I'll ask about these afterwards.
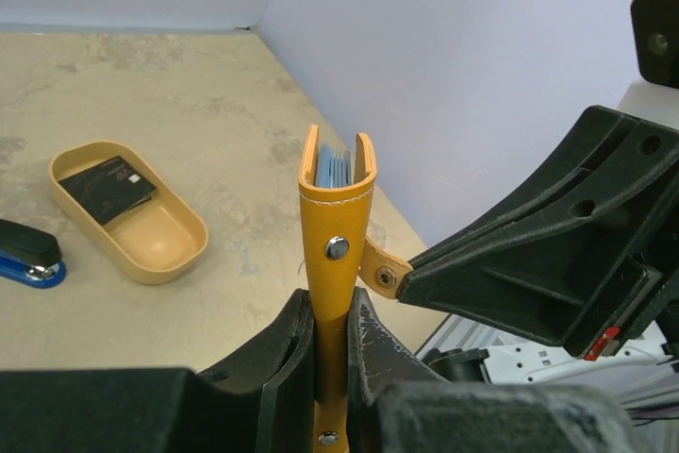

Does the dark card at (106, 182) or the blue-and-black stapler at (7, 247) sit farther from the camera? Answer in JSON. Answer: {"value": "dark card"}
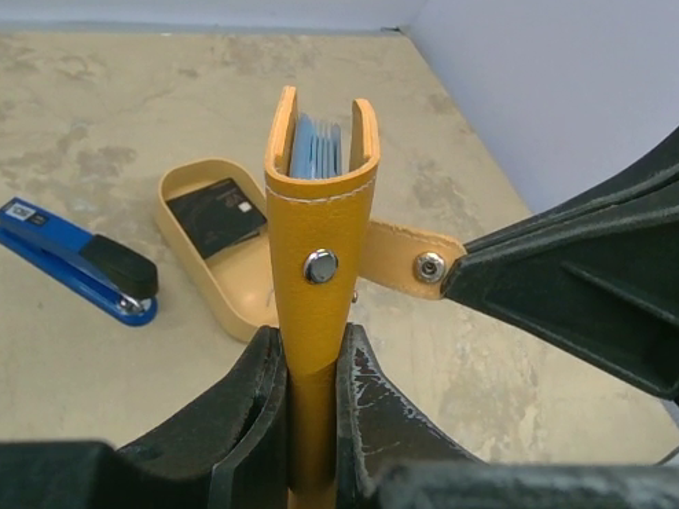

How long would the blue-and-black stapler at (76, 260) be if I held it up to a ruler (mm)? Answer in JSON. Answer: {"value_mm": 148}
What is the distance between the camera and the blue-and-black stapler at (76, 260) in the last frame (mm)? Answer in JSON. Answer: {"value_mm": 474}
